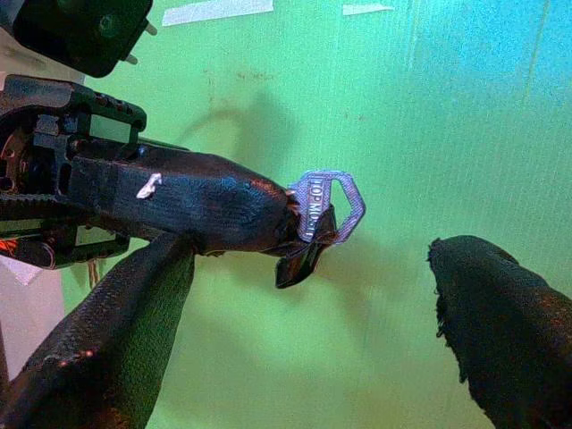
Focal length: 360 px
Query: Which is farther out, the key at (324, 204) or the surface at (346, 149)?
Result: The surface at (346, 149).
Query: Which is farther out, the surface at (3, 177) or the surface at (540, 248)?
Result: The surface at (540, 248).
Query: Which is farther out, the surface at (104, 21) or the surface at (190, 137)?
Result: The surface at (190, 137).
